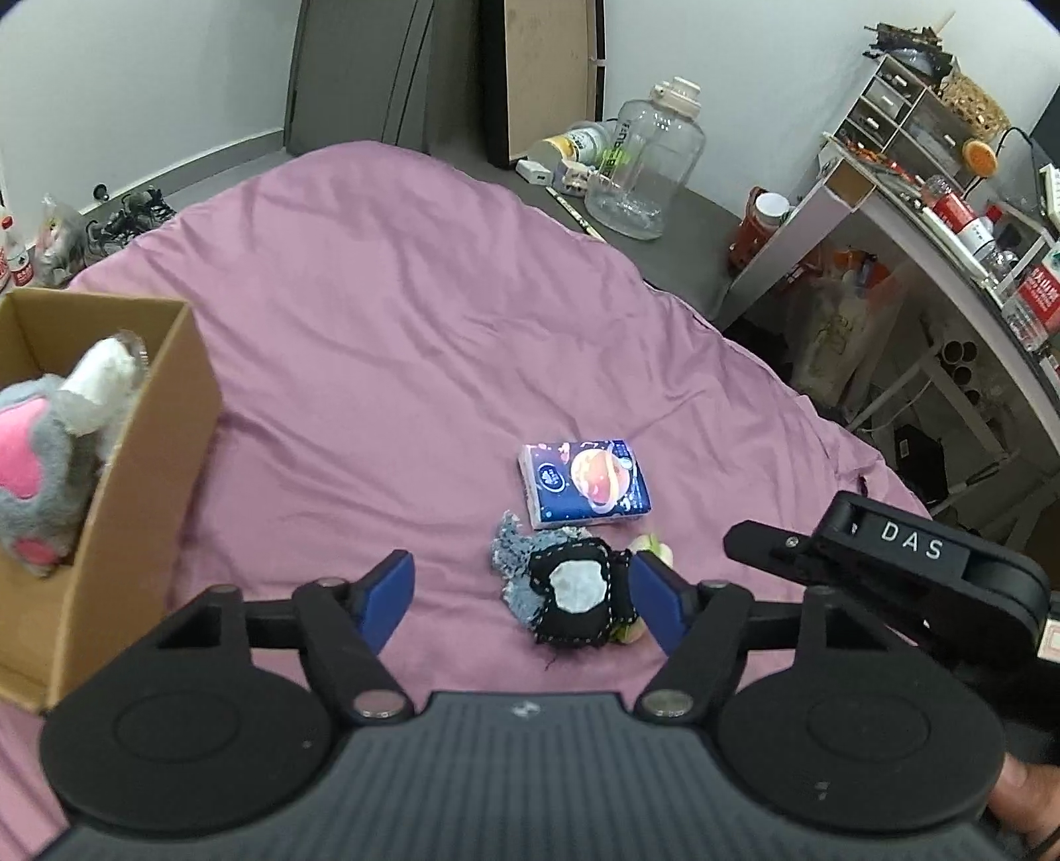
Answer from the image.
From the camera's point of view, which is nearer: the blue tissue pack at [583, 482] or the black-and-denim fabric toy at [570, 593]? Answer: the black-and-denim fabric toy
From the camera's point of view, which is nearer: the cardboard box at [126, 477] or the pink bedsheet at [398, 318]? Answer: the cardboard box
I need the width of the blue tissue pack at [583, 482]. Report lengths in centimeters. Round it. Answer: ~5 cm
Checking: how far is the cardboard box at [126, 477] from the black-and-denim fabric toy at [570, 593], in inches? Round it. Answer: ~8 in
